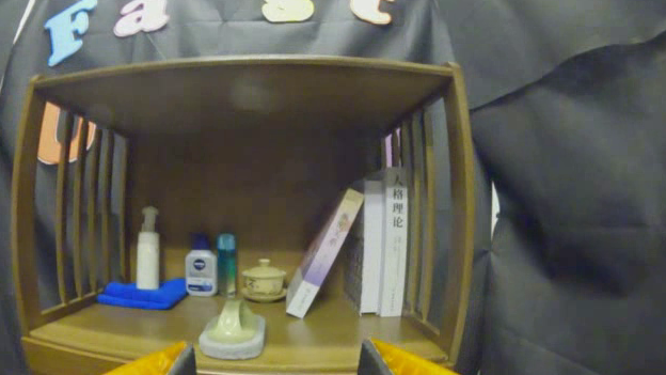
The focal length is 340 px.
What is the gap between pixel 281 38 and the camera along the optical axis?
1124 millimetres

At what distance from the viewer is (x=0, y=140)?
2.690 ft

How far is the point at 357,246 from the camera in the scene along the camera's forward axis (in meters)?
0.57

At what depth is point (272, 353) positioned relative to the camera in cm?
36.0

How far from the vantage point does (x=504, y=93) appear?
911mm

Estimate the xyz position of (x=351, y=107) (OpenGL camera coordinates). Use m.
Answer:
(0.032, 0.144, -0.526)

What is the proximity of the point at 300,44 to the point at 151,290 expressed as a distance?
1028 millimetres

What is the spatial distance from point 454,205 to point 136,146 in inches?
24.77

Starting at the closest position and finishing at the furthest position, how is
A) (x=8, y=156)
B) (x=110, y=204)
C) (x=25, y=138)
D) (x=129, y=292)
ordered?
1. (x=25, y=138)
2. (x=129, y=292)
3. (x=110, y=204)
4. (x=8, y=156)

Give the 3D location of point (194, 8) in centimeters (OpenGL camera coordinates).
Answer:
(-49.8, 82.1, -108.6)

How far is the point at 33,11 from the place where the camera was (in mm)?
898

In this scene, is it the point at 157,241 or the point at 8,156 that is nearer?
the point at 157,241

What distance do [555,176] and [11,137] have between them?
174.9 cm

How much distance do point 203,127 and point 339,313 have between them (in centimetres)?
45.2

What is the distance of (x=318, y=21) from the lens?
1.16 metres

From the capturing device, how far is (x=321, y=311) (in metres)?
0.54

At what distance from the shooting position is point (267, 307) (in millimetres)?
560

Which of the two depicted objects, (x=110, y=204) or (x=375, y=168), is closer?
(x=110, y=204)

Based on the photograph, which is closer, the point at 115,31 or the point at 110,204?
the point at 110,204

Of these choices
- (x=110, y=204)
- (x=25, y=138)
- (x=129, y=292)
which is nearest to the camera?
(x=25, y=138)

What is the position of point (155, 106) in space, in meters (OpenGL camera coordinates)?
(-0.269, 0.151, -0.469)

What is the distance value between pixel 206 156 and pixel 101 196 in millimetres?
233

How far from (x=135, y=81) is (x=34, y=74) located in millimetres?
1116
